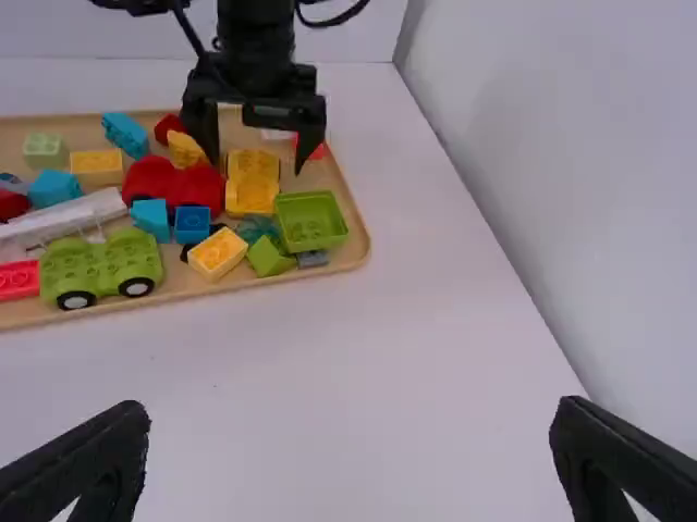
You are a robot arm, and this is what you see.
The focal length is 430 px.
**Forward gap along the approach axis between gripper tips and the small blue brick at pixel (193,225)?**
Approx. 321 mm.

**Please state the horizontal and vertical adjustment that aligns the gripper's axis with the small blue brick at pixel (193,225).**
Left: 155 mm / down: 73 mm.

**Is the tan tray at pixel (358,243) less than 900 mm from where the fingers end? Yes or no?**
Yes.

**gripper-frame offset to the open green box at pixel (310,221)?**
Left: 43 mm / down: 79 mm / forward: 348 mm.

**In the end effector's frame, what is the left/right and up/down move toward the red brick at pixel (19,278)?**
Left: 286 mm / down: 96 mm.

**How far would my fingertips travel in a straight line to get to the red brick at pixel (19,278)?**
Approx. 392 mm.

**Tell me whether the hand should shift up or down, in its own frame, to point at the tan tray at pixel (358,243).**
Down.

